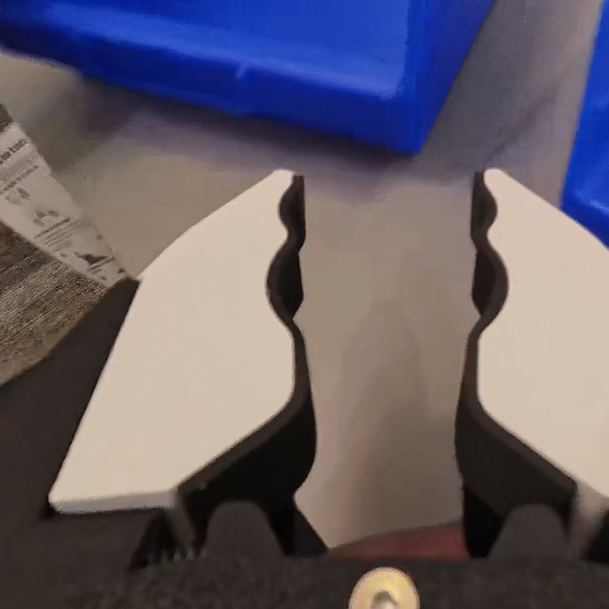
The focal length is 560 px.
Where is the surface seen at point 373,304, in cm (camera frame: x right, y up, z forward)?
(2.6, 0.2, 19.4)

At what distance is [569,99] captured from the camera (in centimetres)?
21.0

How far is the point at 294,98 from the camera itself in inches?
7.47

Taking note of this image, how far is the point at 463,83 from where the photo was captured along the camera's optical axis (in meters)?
0.228

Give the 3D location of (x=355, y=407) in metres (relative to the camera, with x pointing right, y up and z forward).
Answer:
(0.018, -0.030, 0.181)

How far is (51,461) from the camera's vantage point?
0.074 m

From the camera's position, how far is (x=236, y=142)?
0.243 meters

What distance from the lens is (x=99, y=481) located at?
71 mm

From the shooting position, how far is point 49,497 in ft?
0.231

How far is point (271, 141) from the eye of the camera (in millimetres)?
239

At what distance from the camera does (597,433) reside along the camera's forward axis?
0.067m
